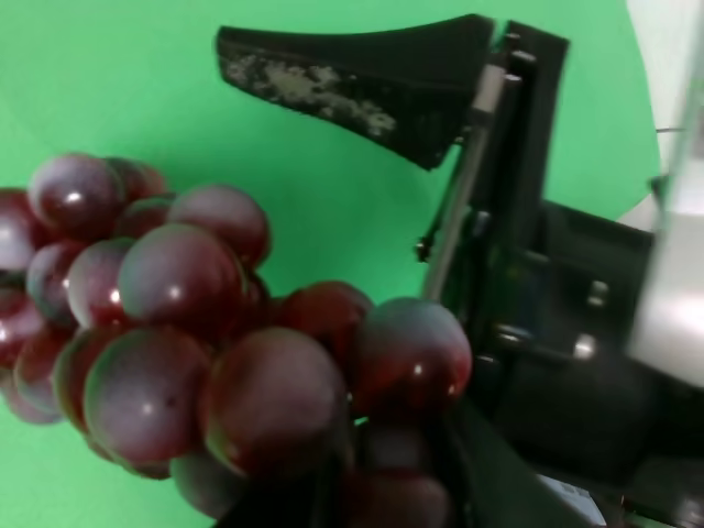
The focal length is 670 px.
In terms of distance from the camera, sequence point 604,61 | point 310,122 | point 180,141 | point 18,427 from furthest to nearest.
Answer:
point 604,61 → point 310,122 → point 180,141 → point 18,427

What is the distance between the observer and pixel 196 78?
0.384 m

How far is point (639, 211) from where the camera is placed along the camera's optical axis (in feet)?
2.221

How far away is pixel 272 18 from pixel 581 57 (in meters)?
0.318

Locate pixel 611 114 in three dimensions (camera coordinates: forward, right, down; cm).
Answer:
(63.4, 24.4, -13.7)

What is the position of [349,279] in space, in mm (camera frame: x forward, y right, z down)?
(458, -1, 13)

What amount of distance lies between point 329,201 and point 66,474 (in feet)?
0.728

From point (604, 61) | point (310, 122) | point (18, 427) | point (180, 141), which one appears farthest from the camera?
point (604, 61)

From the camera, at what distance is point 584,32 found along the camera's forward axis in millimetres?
600

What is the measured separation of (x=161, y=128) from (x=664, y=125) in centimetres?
53.4

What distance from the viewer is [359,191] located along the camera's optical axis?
45.9 cm

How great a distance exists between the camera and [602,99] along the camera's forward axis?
62.3 centimetres

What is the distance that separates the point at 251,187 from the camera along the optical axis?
0.410 m

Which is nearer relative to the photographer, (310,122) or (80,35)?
(80,35)

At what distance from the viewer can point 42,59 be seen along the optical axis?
1.102 feet

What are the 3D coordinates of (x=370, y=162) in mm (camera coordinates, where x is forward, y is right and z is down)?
(463, 13, -68)

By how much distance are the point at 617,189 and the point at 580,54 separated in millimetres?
136

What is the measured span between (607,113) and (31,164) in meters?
0.504

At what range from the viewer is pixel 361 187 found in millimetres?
460

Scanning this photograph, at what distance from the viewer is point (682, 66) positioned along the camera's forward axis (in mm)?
681

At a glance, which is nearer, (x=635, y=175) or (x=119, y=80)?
(x=119, y=80)

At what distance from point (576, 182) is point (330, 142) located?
0.275 m

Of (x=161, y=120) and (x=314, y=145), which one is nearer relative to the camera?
(x=161, y=120)
